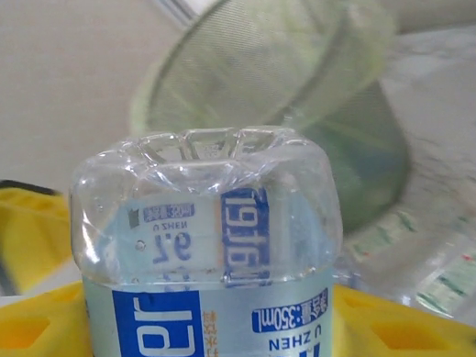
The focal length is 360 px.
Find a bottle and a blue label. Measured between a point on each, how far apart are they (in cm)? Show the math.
Bottle: pixel (207, 230), depth ≈ 6.2 cm
Blue label: pixel (159, 323), depth ≈ 6.2 cm
Offset across the image ≈ 1.8 cm
Depth offset = 6.2 − 6.2 = 0.0 cm
Straight-line distance = √(offset across the image² + depth offset²) = √(1.8² + 0.0²) = 1.8 cm
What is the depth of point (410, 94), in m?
0.55
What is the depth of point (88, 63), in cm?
75.5
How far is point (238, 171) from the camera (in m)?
0.06
